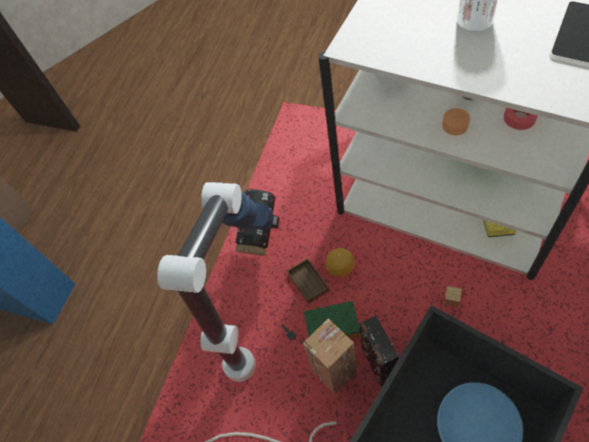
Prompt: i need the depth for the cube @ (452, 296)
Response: Its depth is about 120.2 centimetres.

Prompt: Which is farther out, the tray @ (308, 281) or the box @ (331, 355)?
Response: I think the tray.

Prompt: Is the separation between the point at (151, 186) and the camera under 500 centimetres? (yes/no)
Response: Yes

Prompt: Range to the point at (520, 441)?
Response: The camera is 101.4 centimetres from the point at (520, 441).

